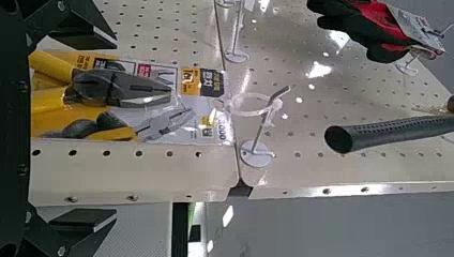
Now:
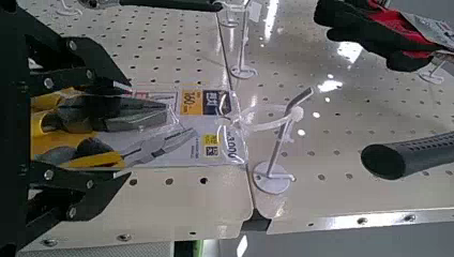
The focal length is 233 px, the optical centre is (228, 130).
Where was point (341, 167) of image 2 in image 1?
[314, 147]
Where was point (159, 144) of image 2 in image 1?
[164, 122]
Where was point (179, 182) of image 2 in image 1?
[177, 155]
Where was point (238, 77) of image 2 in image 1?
[231, 61]
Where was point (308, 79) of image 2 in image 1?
[296, 66]
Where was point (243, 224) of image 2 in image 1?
[230, 190]
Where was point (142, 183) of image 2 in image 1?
[147, 154]
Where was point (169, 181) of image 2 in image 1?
[170, 153]
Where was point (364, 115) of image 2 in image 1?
[341, 102]
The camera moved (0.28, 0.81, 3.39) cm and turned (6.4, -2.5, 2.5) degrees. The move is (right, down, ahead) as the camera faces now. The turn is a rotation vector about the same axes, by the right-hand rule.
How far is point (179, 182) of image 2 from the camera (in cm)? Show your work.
Match in image 1: (177, 155)
Lens distortion: small
Corrected for the turn = (177, 155) rotated by (-6.4, 2.5, -2.5) degrees = (188, 183)
Shift in x = 188 - 179 = 9 px, too small to triangulate
Depth by eye: about 19.5 cm
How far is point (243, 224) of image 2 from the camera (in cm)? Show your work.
Match in image 1: (230, 190)
Lens distortion: small
Corrected for the turn = (230, 190) rotated by (-6.4, 2.5, -2.5) degrees = (244, 218)
Shift in y = 218 - 224 = -6 px, too small to triangulate
Depth by eye: about 18.5 cm
